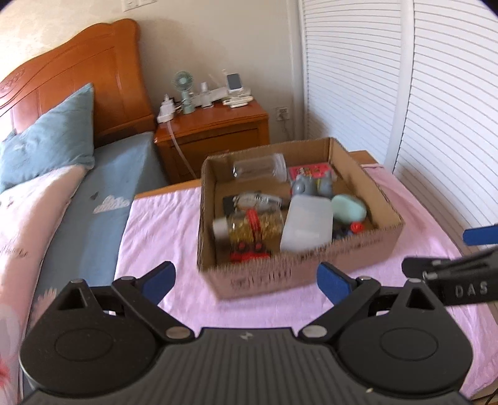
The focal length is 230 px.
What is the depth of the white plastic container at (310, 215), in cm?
30.3
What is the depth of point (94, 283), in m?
0.413
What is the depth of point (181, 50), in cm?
94.3
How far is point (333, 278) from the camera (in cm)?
11.3
